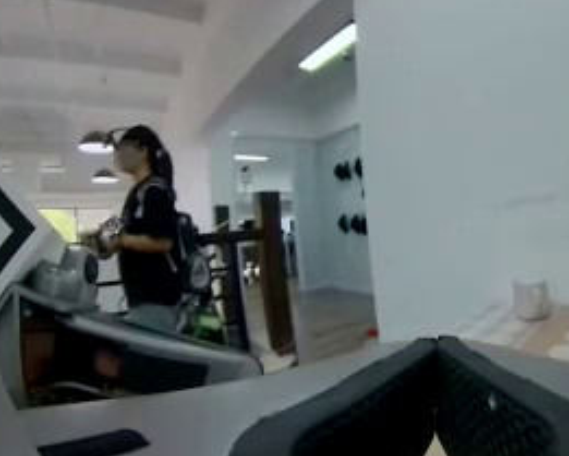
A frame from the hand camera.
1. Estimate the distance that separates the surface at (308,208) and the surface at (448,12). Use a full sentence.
The Euclidean distance from the surface at (308,208) to the surface at (448,12) measures 4218 millimeters.
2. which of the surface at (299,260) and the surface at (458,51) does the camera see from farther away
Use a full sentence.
Of the surface at (299,260) and the surface at (458,51), the one farther from the camera is the surface at (299,260).
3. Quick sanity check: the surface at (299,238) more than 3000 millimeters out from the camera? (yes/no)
Yes.
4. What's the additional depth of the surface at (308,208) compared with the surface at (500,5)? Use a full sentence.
The difference in camera distance, the surface at (308,208) minus the surface at (500,5), is 4367 millimeters.
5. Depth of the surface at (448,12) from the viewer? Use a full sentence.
In camera coordinates, the surface at (448,12) has a depth of 835 millimeters.
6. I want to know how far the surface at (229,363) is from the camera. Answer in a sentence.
The distance from the camera to the surface at (229,363) comes out to 184 millimeters.
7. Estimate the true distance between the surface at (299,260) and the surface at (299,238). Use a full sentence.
The 3D distance between the surface at (299,260) and the surface at (299,238) comes to 321 millimeters.
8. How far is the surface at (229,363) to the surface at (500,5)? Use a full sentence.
The surface at (229,363) and the surface at (500,5) are 1045 millimeters apart.
